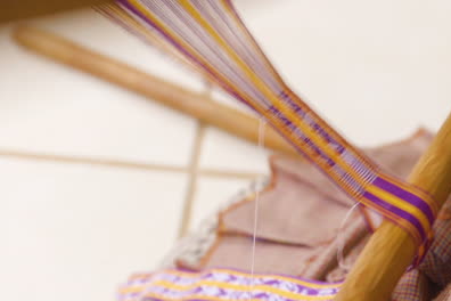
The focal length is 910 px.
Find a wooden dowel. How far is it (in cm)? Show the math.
Position in the image: (148, 86)
Edge pixels: (14, 31), (294, 149)
Size in pixels = √((294 - 14)² + (149 - 31)²) = 304 px
Real size ≈ 37.3 cm
Distance from the camera = focal length × real size / size in pixels = 910 × 37.3 / 304 = 111.7 cm
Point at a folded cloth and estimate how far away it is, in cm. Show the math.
Position in the image: (303, 217)
Edge pixels: (198, 267), (431, 137)
Size in pixels = √((431 - 198)² + (267 - 137)²) = 267 px
Real size ≈ 25.5 cm
Distance from the camera = focal length × real size / size in pixels = 910 × 25.5 / 267 = 86.9 cm
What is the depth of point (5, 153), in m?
1.062
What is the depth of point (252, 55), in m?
0.669
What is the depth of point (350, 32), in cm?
115.4
